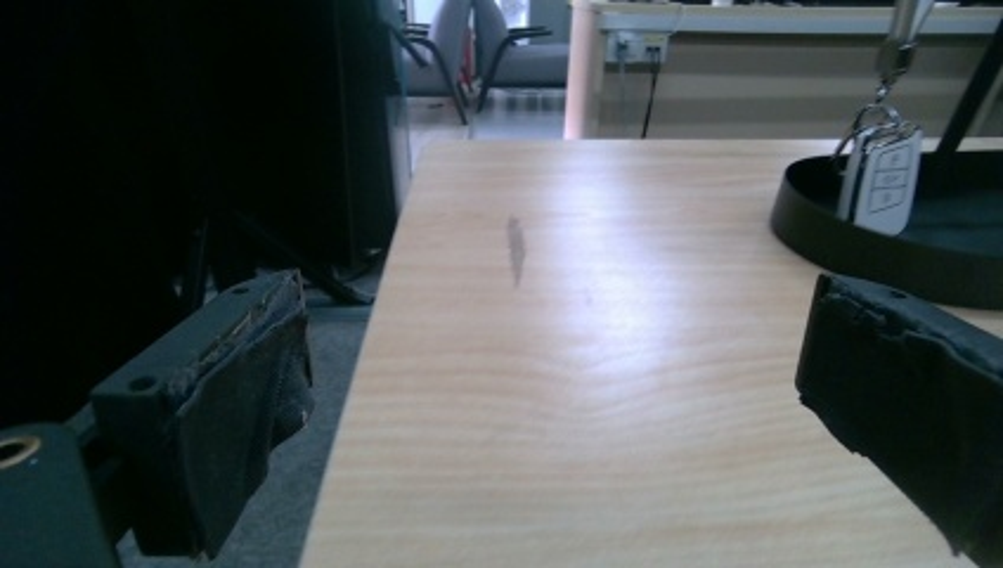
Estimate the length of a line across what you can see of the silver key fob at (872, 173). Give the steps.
Physical size ≈ 4.0 cm
Endpoints: (845, 168), (914, 182)
Size in the image = √((914 - 845)² + (182 - 168)²) = 70 px
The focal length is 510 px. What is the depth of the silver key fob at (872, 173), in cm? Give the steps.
Depth = focal length × physical size / size in the image = 510 × 4.0 / 70 = 29.1 cm
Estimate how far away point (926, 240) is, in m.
0.315
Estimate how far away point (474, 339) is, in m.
0.229
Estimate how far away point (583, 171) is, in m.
0.431
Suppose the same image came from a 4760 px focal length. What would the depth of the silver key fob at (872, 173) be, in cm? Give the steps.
Depth = focal length × physical size / size in the image = 4760 × 4.0 / 70 = 272.0 cm
